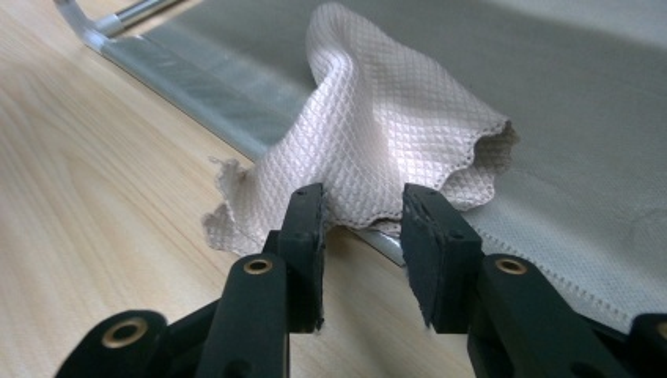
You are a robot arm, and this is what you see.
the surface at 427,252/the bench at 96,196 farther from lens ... The bench at 96,196.
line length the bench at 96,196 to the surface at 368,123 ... 5.2 in.
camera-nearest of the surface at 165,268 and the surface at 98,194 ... The surface at 165,268.
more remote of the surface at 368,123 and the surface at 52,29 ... The surface at 52,29.
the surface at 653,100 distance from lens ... 6.1 in.
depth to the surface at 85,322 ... 4.8 in.
